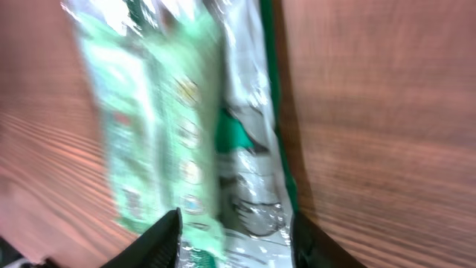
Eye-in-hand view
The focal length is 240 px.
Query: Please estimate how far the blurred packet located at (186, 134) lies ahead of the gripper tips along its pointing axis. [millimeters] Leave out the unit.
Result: 32
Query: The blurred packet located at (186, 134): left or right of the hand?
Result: left
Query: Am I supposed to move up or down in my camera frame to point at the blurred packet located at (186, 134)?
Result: up
